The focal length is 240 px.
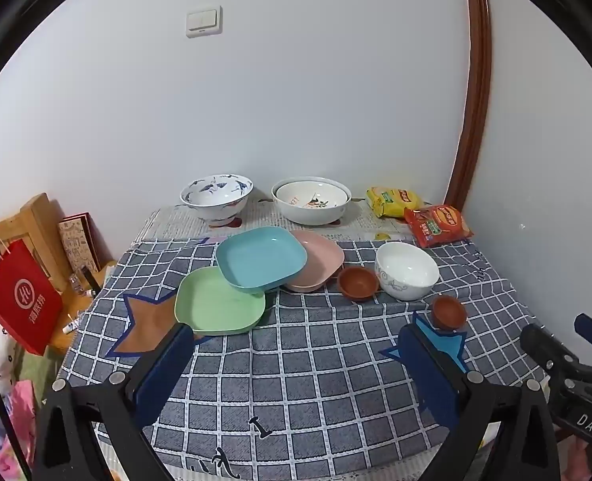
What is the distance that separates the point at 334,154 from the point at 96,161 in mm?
735

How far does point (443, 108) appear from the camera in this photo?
0.594 metres

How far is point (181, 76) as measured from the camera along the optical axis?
0.478 m

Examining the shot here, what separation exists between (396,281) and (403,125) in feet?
1.694

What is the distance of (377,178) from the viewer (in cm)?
71.3

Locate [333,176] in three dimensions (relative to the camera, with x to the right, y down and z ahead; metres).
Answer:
(0.108, -0.188, 0.696)

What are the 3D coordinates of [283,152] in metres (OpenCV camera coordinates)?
(-0.035, -0.241, 0.641)

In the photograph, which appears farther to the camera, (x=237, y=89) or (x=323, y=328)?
(x=237, y=89)

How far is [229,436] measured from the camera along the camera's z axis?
0.211 m

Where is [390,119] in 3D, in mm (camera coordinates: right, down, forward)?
(273, -356, 613)

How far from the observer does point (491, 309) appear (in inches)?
14.56

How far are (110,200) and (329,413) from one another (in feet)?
2.687

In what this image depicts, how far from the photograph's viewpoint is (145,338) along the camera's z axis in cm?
30.3

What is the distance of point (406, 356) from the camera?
3.71 inches

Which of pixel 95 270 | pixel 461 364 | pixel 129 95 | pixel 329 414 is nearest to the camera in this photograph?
pixel 329 414

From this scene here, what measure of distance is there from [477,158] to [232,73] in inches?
31.15

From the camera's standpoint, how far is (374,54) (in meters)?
0.499

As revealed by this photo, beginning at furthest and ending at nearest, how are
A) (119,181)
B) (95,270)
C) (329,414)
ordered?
(95,270)
(119,181)
(329,414)

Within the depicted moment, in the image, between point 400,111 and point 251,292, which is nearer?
point 251,292

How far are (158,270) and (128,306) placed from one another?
0.108 m

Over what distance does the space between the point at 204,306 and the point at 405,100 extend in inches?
28.89

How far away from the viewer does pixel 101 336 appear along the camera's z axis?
0.280 meters
